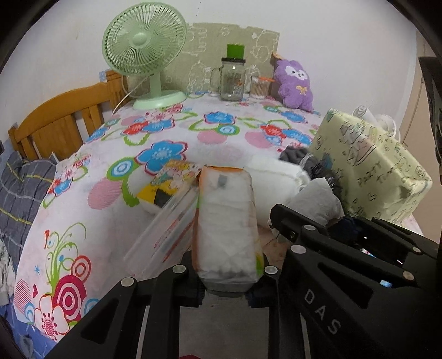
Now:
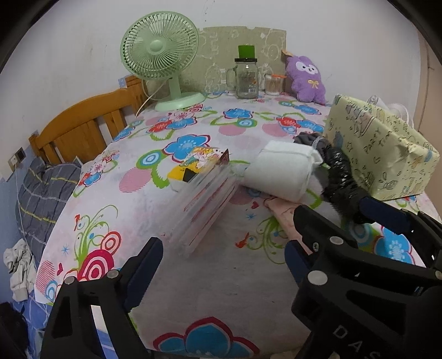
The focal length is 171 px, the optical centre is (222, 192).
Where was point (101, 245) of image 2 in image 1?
[71, 270]
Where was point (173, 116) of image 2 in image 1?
[150, 116]
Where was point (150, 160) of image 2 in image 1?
[121, 169]
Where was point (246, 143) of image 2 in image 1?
[226, 155]
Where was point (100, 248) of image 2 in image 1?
[71, 273]
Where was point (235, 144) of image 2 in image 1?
[215, 155]
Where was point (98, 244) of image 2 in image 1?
[68, 269]
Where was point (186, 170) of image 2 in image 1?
[158, 191]
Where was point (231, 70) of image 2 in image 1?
[217, 69]
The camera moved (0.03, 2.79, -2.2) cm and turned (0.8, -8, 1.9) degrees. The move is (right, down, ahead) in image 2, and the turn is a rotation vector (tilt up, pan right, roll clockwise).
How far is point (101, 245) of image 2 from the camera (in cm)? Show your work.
Same point in image 1: (71, 270)
Lens distortion: too large to triangulate
Depth by eye ≈ 15.1 cm
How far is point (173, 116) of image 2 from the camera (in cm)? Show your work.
Same point in image 1: (150, 116)
Lens distortion: too large to triangulate
Depth by eye ≈ 41.7 cm
